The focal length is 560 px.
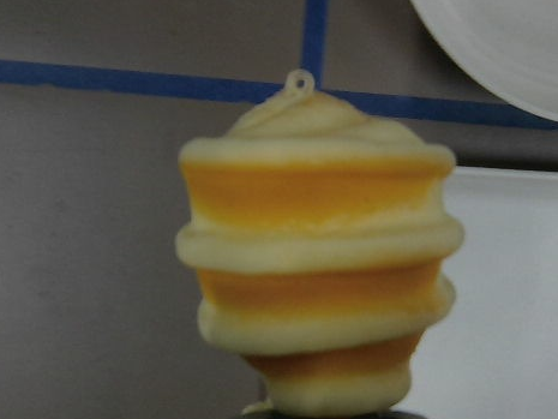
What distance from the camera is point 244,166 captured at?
10.1 cm

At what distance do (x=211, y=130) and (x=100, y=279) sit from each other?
0.091 metres

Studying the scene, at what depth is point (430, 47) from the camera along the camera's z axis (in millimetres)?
246

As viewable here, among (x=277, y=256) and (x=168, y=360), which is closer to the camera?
(x=277, y=256)

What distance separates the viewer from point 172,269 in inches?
10.63

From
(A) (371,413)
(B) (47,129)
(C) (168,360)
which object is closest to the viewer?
(A) (371,413)

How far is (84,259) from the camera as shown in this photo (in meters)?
0.267

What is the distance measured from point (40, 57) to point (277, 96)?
164 mm

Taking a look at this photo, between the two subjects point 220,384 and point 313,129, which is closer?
point 313,129

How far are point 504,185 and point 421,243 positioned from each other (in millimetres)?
176

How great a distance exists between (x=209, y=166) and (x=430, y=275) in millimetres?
48

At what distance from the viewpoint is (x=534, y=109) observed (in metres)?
0.226

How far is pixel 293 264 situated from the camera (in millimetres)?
100

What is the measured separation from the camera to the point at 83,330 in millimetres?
277

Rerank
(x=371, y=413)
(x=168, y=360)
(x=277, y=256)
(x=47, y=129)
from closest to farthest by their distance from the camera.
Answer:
(x=277, y=256), (x=371, y=413), (x=47, y=129), (x=168, y=360)

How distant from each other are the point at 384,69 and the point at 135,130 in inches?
4.54

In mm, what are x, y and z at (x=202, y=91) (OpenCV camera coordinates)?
(-34, -52, 247)

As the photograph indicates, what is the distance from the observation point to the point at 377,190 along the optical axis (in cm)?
10.4

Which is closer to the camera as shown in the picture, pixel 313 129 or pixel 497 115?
pixel 313 129

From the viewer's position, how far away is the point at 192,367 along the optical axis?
285 mm

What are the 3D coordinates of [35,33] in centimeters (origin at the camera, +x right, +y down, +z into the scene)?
(-10.5, -7.6, 23.7)

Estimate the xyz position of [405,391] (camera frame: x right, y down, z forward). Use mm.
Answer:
(26, 37, 115)

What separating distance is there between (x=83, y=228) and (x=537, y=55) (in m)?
0.219
